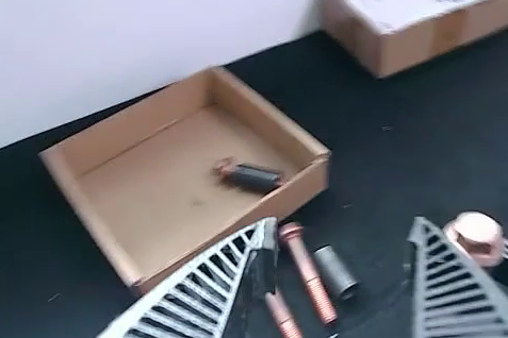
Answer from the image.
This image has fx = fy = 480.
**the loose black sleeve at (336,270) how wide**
1.8 centimeters.

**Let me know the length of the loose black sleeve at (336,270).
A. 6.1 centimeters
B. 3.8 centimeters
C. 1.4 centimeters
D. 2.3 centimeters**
B. 3.8 centimeters

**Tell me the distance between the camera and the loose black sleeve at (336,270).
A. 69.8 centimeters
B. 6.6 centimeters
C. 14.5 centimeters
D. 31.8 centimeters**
D. 31.8 centimeters

